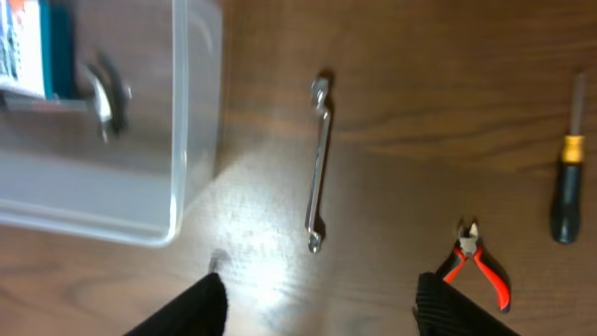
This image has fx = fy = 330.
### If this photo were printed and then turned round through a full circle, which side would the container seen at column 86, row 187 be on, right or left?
left

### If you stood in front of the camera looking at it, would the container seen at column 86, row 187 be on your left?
no

